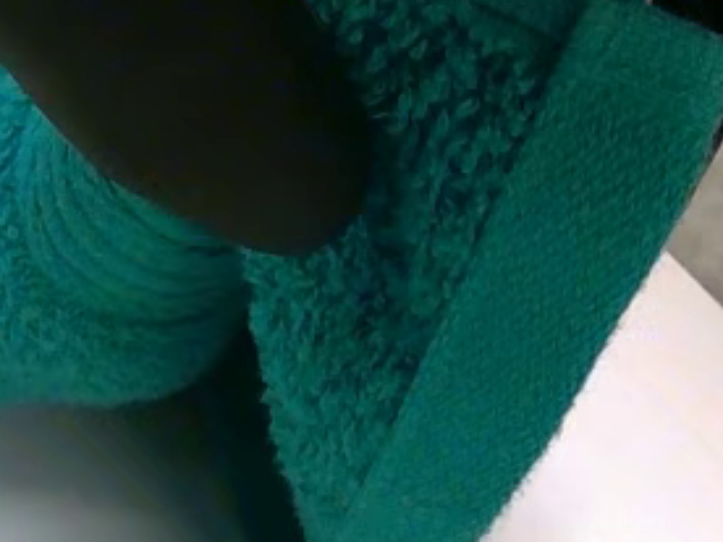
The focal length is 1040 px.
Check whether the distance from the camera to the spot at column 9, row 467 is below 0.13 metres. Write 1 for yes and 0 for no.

0

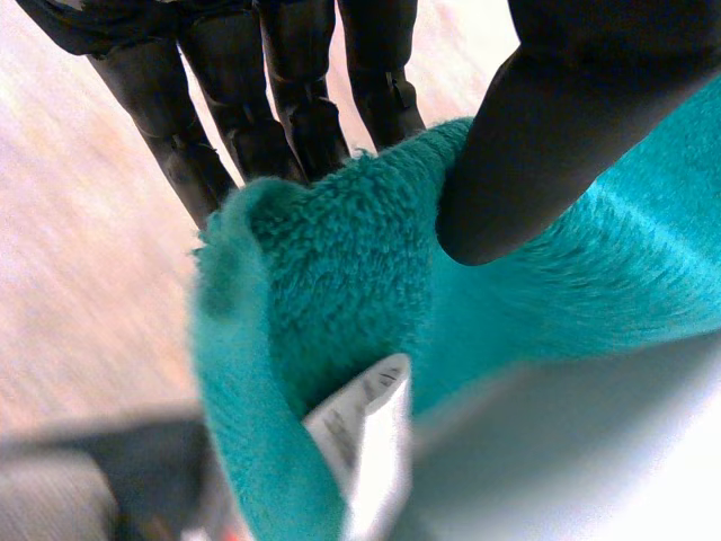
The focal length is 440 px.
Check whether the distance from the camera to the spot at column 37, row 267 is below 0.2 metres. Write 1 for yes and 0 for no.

0

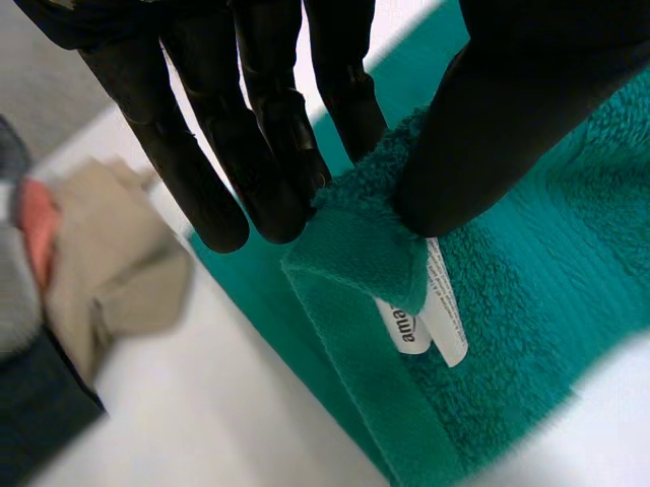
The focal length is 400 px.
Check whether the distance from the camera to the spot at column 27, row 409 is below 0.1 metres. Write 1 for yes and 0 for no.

0

